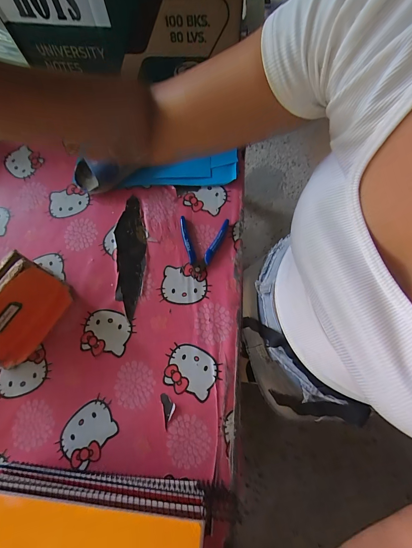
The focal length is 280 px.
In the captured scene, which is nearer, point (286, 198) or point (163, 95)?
point (163, 95)

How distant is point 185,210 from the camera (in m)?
0.532

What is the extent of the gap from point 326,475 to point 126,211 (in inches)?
49.41

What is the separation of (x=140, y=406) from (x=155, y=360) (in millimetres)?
68

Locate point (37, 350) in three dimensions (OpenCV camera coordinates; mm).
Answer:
(-276, 125, 457)

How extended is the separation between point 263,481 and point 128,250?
1.130m

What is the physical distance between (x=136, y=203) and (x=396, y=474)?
4.428 ft

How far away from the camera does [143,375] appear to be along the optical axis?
0.440 metres

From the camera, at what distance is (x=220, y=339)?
452 mm

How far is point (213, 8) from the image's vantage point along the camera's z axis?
0.450m

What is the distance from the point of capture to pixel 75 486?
0.314m

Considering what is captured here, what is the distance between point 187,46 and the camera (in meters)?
0.509

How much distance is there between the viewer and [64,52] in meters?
0.539

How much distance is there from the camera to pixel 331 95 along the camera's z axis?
194 mm

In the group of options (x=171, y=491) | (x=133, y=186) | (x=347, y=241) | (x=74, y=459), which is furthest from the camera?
(x=133, y=186)

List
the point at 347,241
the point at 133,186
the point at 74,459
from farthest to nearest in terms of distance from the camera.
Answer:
1. the point at 133,186
2. the point at 74,459
3. the point at 347,241

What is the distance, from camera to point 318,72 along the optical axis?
19.2 cm

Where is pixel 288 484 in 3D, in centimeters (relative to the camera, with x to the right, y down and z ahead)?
(32.5, 83.0, 112.2)

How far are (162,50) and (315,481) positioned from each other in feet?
4.804

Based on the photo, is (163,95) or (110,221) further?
(110,221)

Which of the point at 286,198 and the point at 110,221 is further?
the point at 286,198

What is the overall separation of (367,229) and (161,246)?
14.30 inches

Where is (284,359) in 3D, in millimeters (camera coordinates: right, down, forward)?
(114, 124, 410)
